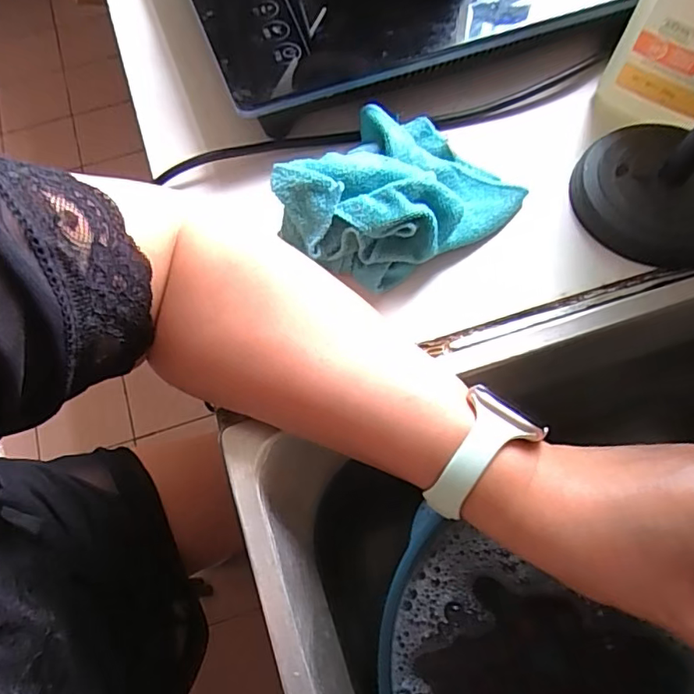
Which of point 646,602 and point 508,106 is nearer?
point 646,602

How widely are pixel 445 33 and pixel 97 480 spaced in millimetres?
475

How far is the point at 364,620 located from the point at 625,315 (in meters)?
0.290

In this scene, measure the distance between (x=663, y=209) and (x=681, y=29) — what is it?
0.106 meters

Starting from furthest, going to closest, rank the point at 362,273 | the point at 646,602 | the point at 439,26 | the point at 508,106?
the point at 508,106 > the point at 439,26 > the point at 362,273 > the point at 646,602

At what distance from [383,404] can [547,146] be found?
0.296 metres

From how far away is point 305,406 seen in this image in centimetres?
25.8

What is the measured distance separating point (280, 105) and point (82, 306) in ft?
0.655

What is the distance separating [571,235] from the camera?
1.228 ft

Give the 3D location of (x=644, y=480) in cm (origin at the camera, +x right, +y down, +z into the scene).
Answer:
(12.3, 5.6, 22.4)

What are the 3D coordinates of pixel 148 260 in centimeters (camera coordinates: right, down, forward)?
(-9.7, -4.1, 25.6)

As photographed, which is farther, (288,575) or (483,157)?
(483,157)

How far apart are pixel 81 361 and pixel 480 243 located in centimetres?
25.7

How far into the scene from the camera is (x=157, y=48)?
46.6 cm

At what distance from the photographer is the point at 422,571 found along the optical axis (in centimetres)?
37.7

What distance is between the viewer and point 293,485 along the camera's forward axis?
11.74 inches

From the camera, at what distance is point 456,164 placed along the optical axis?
38.0 centimetres

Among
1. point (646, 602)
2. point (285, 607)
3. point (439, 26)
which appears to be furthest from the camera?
point (439, 26)

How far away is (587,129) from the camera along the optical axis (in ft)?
1.419

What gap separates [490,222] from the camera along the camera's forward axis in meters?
0.358

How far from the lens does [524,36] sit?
0.384m

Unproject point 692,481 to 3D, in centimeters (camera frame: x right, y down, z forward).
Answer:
(13.5, 5.3, 21.3)

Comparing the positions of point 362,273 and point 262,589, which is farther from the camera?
point 362,273
